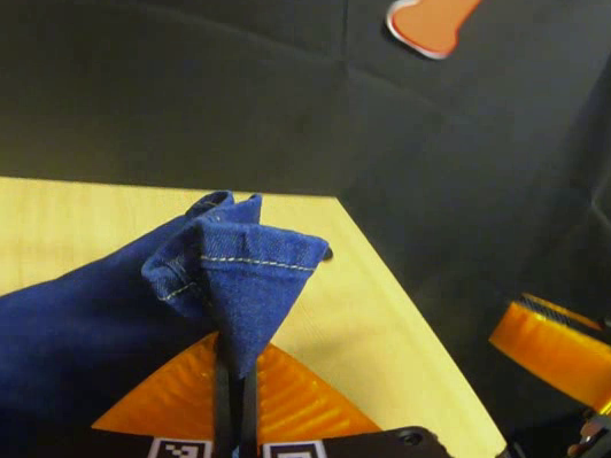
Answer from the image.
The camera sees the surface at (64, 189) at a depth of 45.5 cm.
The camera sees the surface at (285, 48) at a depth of 34.3 cm.
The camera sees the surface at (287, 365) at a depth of 12.1 cm.
